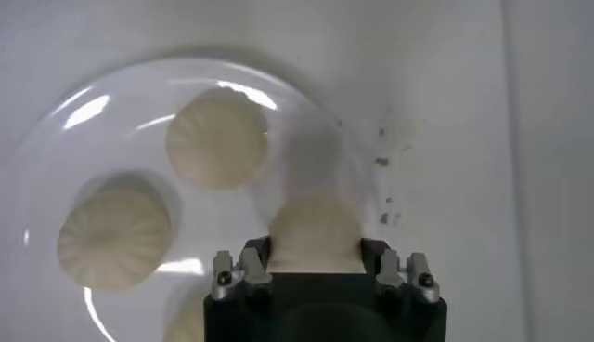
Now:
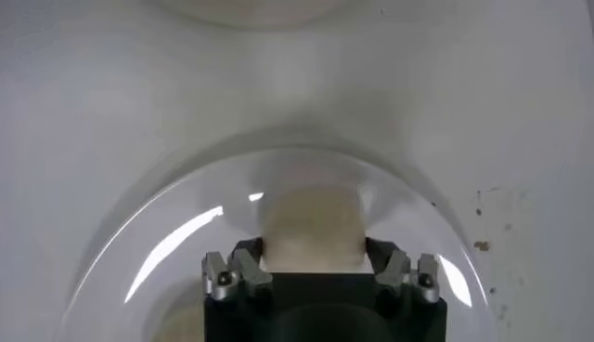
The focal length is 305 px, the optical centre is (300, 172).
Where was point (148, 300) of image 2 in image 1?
[73, 199]
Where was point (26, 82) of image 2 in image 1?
out of view
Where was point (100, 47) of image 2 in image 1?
out of view
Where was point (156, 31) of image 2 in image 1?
out of view
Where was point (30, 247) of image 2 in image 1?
out of view
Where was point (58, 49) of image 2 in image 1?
out of view
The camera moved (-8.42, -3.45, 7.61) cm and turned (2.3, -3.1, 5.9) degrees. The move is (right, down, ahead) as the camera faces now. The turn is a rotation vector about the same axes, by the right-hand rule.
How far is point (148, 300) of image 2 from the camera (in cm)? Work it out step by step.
Match in image 1: (73, 199)
Lens distortion: small
Without the rotation = (73, 199) rotated by (-2.3, 3.1, -5.9) degrees = (101, 232)
Shift in y = 232 - 300 = -68 px
Pixels from centre = 232 - 172 = 60 px
Depth = (focal length * move down - pixels from centre * move ahead) / shift = (305 * (-3.45) - 60 * 7.61) / (-68) = (-1052.25 - 456.6) / (-68) = -1508.85 / (-68) = 22.2 cm
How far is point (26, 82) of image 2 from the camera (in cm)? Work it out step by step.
Match in image 1: out of view, so can't triangulate
Depth: about 23.2 cm
